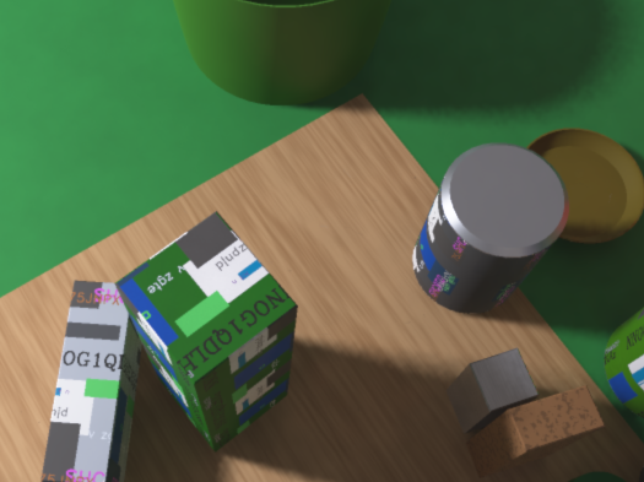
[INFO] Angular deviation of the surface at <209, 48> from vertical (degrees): 5 degrees
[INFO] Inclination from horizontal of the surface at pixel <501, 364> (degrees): 0 degrees
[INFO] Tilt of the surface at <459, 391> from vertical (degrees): 0 degrees
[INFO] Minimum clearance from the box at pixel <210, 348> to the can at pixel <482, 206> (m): 0.118 m
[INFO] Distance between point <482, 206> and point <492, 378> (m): 0.099 m
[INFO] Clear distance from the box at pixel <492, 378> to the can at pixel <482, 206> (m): 0.042 m
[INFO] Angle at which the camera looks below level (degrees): 66 degrees
